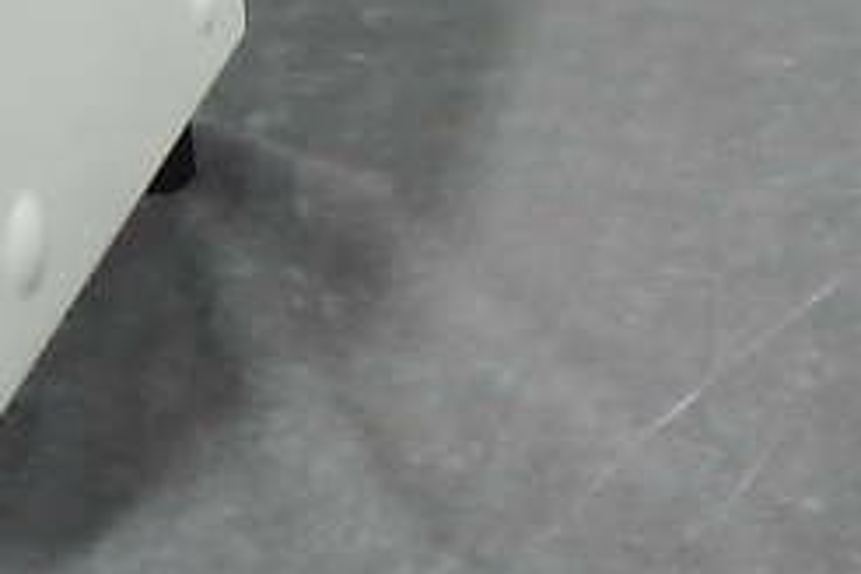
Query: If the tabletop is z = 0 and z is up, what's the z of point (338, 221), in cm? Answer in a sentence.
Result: Measured up from the tabletop, point (338, 221) is at 0.0 centimeters.
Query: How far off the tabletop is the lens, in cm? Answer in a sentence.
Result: The camera is 20.8 centimeters above the tabletop.
